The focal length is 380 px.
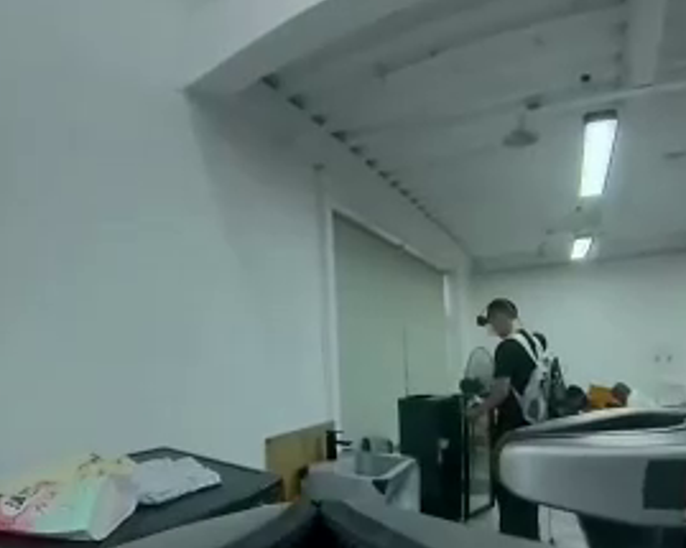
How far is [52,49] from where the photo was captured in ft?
3.541

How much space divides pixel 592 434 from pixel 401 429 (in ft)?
9.781

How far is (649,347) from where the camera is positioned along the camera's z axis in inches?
165.42

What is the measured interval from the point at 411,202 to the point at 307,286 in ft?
6.603

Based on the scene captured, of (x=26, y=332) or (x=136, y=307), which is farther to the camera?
(x=136, y=307)

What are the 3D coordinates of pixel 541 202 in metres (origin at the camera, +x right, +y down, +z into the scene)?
(2.033, -0.754, 3.783)

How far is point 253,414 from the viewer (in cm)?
173.4

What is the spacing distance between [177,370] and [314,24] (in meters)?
1.469

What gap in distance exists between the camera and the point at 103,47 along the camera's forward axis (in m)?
1.272

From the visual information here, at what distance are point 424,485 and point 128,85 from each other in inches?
120.16

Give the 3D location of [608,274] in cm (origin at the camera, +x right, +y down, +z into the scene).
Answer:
(345.1, -6.5, 458.6)

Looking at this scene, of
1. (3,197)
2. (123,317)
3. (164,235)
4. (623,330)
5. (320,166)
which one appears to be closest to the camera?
(3,197)

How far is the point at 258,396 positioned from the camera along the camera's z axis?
1.783m

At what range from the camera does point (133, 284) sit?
1.299 meters

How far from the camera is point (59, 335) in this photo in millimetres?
1026

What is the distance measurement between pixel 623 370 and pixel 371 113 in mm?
4464

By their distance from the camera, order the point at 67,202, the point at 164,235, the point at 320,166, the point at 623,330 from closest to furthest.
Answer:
the point at 67,202
the point at 164,235
the point at 320,166
the point at 623,330

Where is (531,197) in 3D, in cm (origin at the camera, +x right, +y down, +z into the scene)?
(186.0, -77.5, 366.7)

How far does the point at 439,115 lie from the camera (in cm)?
246.3

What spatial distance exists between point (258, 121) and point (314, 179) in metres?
0.610

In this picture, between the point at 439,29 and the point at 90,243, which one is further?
the point at 439,29

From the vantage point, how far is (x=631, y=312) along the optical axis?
14.360 feet

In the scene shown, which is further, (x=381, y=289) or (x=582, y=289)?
(x=582, y=289)
